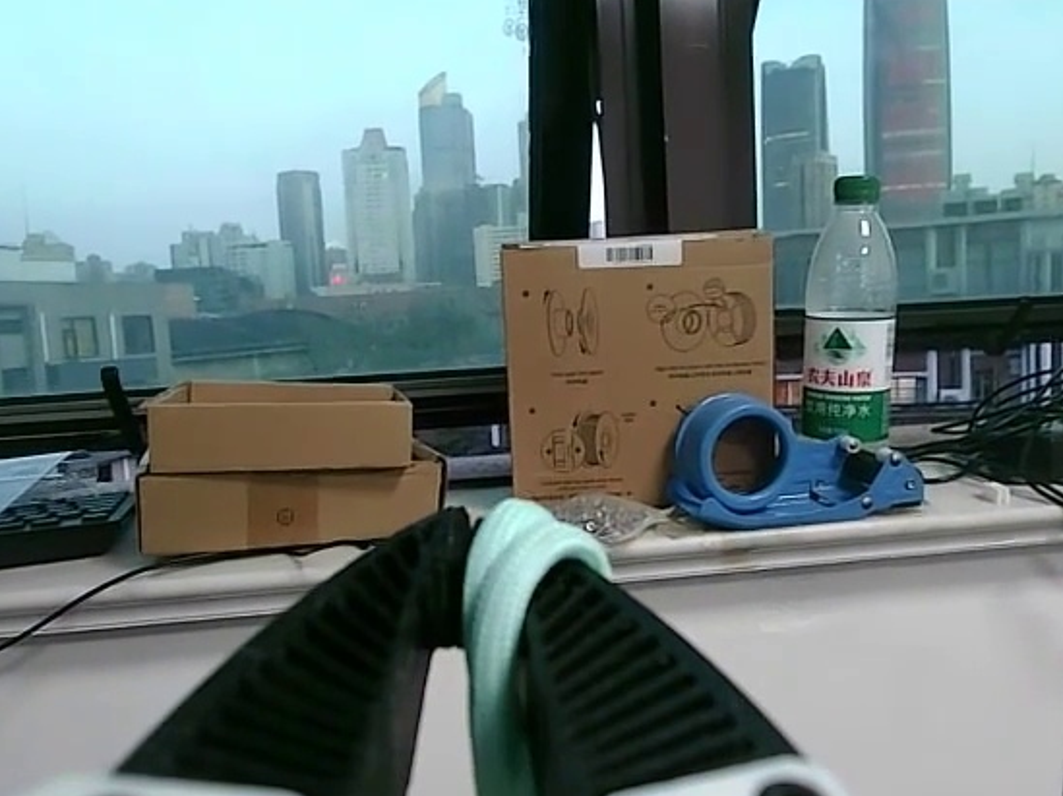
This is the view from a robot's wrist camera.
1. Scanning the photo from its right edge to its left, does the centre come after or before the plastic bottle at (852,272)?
after
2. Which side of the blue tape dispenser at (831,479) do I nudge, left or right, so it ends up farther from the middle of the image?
left
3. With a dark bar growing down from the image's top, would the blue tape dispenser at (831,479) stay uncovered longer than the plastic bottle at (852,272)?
yes
